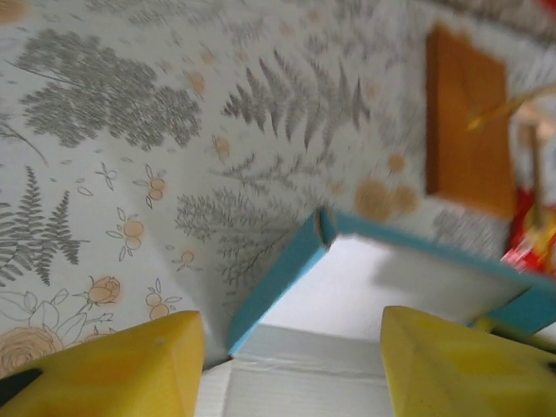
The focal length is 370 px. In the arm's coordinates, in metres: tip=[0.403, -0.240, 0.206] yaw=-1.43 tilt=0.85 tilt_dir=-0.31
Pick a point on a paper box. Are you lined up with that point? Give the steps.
Paper box: at (305, 340)
Going straight down, the gripper lands at: (172, 311)
Offset right in the image ≈ 0.106 m
Offset up in the image ≈ -0.024 m
Image right, in the arm's axes = (cos(yaw), sin(yaw)) = (cos(-1.43), sin(-1.43)) = (0.140, -0.990)
Image up, in the arm's axes = (-sin(yaw), cos(yaw)) = (0.990, 0.140)
Move = offset right × image right + offset up × image up = 0.106 × (0.140, -0.990) + (-0.024) × (0.990, 0.140) = (-0.009, -0.108) m
Goal = tip + move = (0.403, -0.240) + (-0.009, -0.108) = (0.394, -0.348) m
Length of the move = √((-0.009)² + (-0.108)²) = 0.108 m
Lined up (within 0.02 m)? 0.108 ≥ 0.02, so no
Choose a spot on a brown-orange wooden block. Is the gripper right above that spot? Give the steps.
Brown-orange wooden block: at (468, 162)
Going straight down, the gripper lands at: (172, 311)
Offset right in the image ≈ 0.300 m
Offset up in the image ≈ 0.148 m
Image right, in the arm's axes = (cos(yaw), sin(yaw)) = (cos(-1.43), sin(-1.43)) = (0.140, -0.990)
Image up, in the arm's axes = (-sin(yaw), cos(yaw)) = (0.990, 0.140)
Move = offset right × image right + offset up × image up = 0.300 × (0.140, -0.990) + 0.148 × (0.990, 0.140) = (0.189, -0.276) m
Goal = tip + move = (0.403, -0.240) + (0.189, -0.276) = (0.592, -0.516) m
Length of the move = √(0.189² + (-0.276)²) = 0.335 m
Lined up (within 0.02 m)? 0.335 ≥ 0.02, so no
